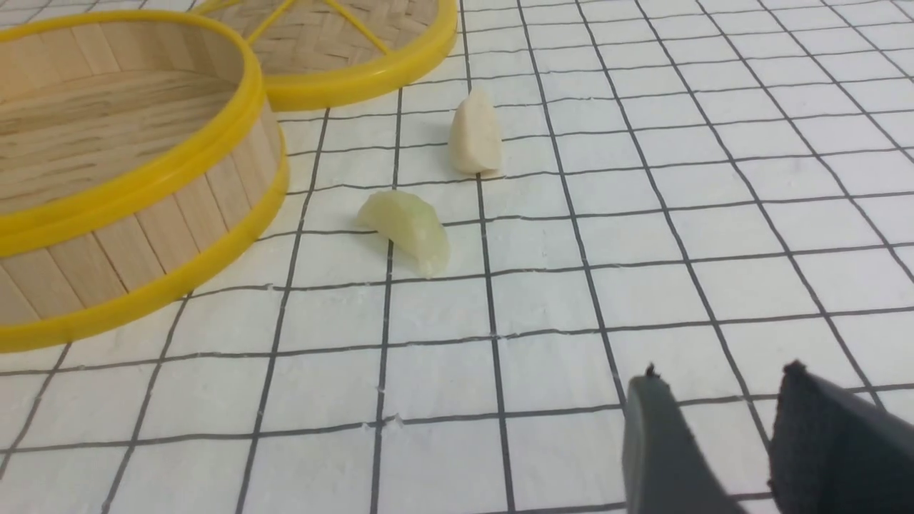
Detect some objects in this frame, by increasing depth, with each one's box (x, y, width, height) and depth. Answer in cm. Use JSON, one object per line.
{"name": "pale green vegetable piece", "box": [357, 190, 93, 88], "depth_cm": 31.7}
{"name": "round bamboo basket", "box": [0, 11, 288, 341], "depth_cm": 36.2}
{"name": "round bamboo basket", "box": [195, 0, 262, 111], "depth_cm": 44.8}

